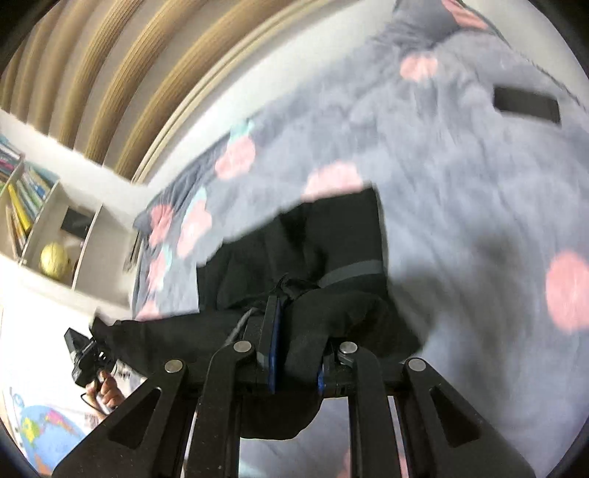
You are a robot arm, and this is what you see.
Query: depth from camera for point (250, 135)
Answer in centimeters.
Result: 75.9 centimeters
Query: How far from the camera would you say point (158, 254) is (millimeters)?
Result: 1029 millimeters
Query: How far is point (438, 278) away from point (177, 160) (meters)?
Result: 1.139 meters
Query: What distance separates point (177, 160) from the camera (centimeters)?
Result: 95.6 centimeters
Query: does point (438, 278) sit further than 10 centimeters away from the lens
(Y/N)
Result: Y
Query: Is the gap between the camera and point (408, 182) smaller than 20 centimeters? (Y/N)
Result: N
